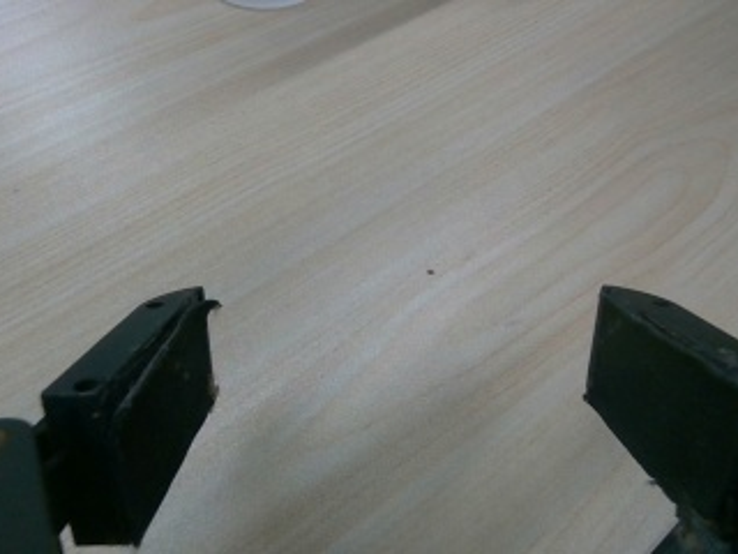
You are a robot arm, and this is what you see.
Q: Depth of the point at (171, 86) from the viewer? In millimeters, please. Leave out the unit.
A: 183
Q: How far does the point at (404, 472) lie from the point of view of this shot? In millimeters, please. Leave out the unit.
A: 124
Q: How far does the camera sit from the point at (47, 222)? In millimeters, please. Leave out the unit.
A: 153
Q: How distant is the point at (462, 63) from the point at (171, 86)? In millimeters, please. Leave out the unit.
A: 111
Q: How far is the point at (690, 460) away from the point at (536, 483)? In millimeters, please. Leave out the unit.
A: 56
